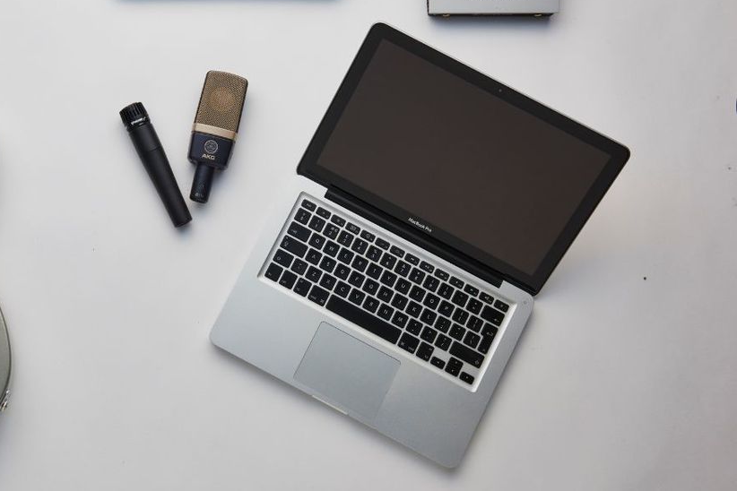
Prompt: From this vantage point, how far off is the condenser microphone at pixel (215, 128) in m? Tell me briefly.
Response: Depth: 1.47 meters.

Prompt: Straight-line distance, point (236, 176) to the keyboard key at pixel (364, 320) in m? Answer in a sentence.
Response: They're about 0.23 meters apart.

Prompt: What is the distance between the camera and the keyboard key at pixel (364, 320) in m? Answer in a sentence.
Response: It's 1.45 meters away.

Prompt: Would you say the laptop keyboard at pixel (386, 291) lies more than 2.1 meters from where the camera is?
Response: no

